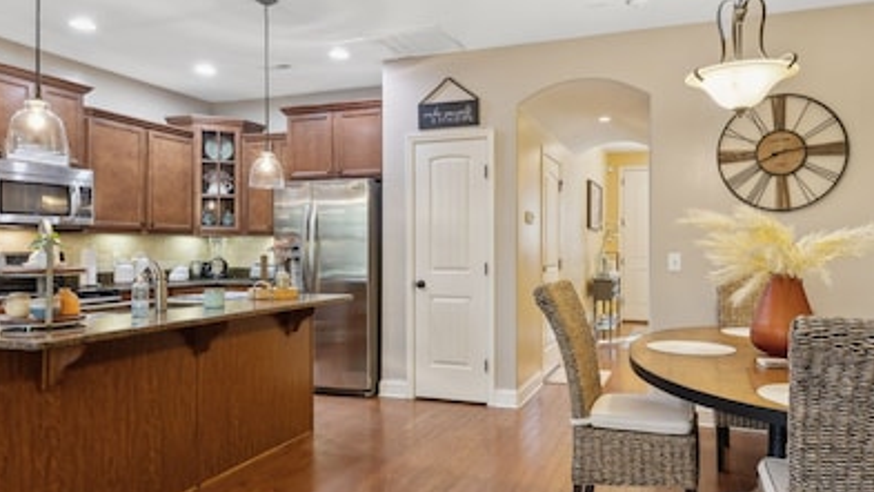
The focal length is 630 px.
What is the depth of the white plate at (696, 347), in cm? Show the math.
Endpoints: (646, 345), (735, 350)
Physical span ≈ 38.9 cm
Span in pixels = √((735 - 646)² + (350 - 345)²) = 89 px
Depth = focal length × physical span / span in pixels = 630 × 38.9 / 89 = 275.4 cm
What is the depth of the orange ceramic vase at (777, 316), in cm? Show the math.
Endpoints: (799, 278), (757, 351)
Physical span ≈ 31.4 cm
Span in pixels = √((799 - 757)² + (351 - 278)²) = 84 px
Depth = focal length × physical span / span in pixels = 630 × 31.4 / 84 = 235.5 cm
